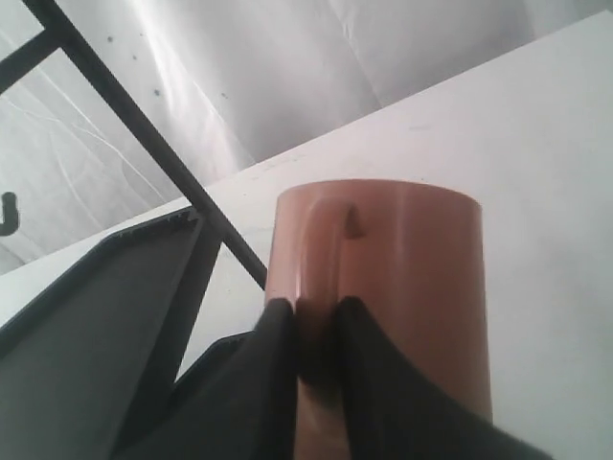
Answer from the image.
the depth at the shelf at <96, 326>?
31 centimetres.
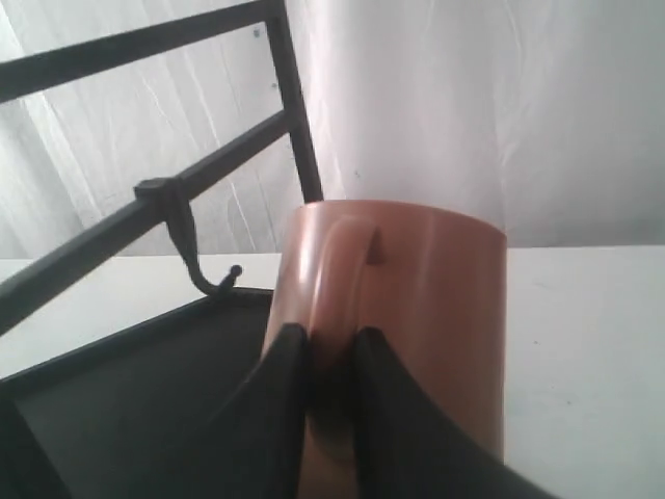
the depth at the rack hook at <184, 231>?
22 centimetres.
